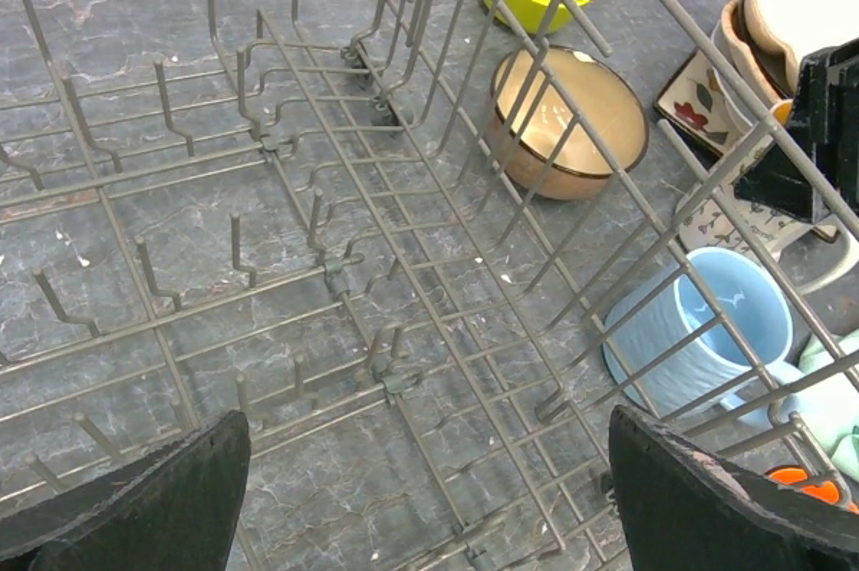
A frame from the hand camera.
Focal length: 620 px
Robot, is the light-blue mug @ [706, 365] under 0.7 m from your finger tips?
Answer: Yes
